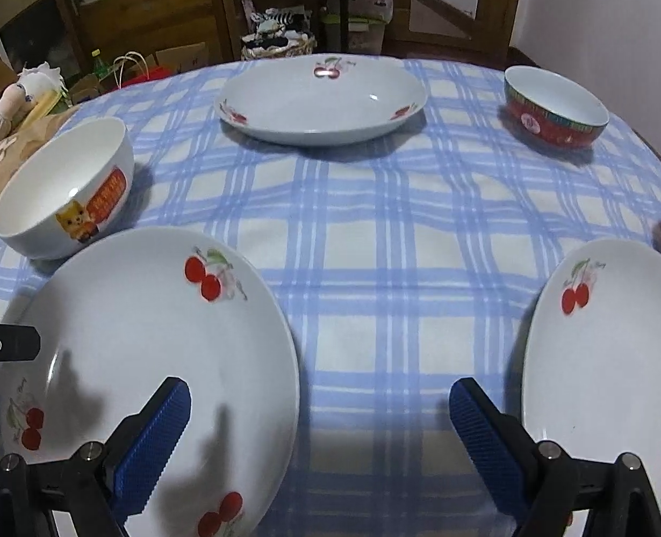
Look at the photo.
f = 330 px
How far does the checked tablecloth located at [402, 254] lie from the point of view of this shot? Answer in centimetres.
~17.7cm
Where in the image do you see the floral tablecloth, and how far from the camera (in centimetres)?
No floral tablecloth in view, so I can't say.
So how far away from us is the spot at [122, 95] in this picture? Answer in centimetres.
~35.0cm
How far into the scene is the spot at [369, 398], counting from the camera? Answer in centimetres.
~14.4cm
